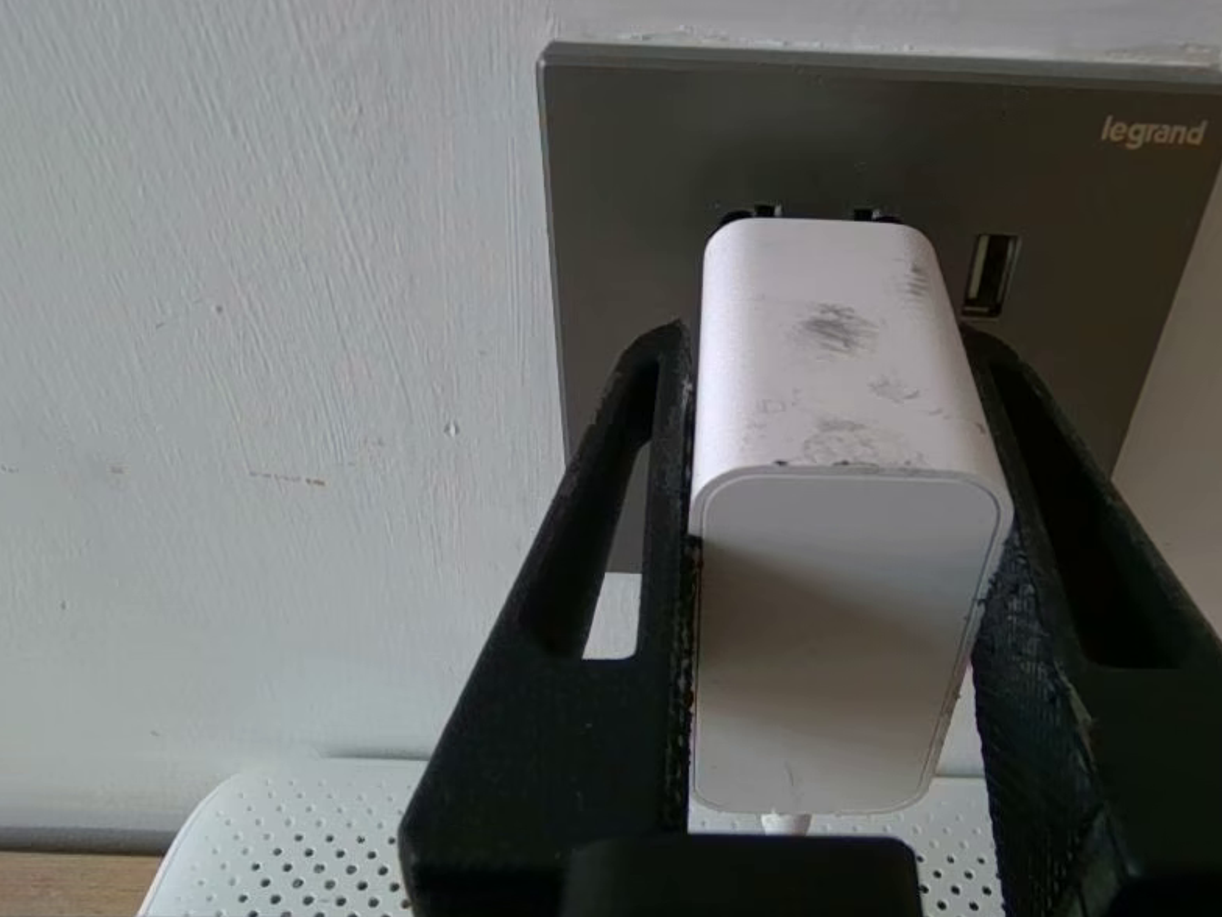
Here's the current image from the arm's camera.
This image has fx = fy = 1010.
To move the view from the white adapter over to the dark-grey square wall socket, should the frame pan left or right?
right

If this photo were flipped top-to-bottom, would the dark-grey square wall socket appear to the right or left of the white adapter?
right

